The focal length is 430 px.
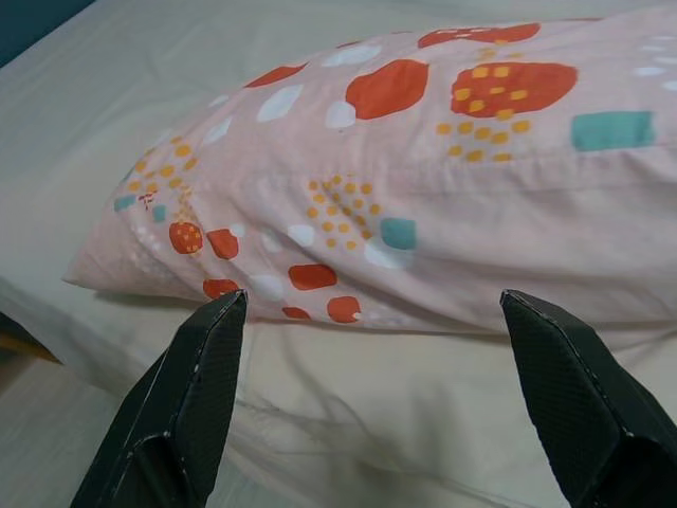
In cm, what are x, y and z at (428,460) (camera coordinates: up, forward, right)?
(-15.0, 30.3, 6.3)

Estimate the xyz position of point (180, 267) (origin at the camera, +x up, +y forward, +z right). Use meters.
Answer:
(-0.016, 0.358, -0.132)

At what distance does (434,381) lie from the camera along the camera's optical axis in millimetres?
311

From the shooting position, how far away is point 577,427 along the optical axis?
7.7 cm

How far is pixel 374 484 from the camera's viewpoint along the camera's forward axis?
0.376 m

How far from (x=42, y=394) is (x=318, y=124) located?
38.75 inches

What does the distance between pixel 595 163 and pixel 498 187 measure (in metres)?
0.047

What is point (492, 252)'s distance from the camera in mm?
239

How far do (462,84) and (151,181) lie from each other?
10.68 inches

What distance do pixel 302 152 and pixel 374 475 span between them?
281 millimetres

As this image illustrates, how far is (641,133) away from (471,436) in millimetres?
211

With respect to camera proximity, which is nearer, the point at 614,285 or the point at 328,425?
the point at 614,285

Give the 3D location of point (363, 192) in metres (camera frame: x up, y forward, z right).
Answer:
(0.036, 0.277, 0.015)

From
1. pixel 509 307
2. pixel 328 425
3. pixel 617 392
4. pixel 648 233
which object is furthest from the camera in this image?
pixel 328 425

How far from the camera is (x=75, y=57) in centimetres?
88.1

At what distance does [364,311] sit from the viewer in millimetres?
307

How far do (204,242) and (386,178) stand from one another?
0.514ft

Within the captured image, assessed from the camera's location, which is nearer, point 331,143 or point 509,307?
point 509,307

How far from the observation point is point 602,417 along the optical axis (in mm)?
71

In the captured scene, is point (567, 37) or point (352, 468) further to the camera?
point (352, 468)

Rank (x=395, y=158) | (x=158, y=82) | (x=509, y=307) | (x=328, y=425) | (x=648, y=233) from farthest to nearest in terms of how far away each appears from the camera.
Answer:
(x=158, y=82) → (x=328, y=425) → (x=395, y=158) → (x=648, y=233) → (x=509, y=307)

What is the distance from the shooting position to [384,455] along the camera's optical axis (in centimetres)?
33.6

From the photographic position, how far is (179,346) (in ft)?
0.275
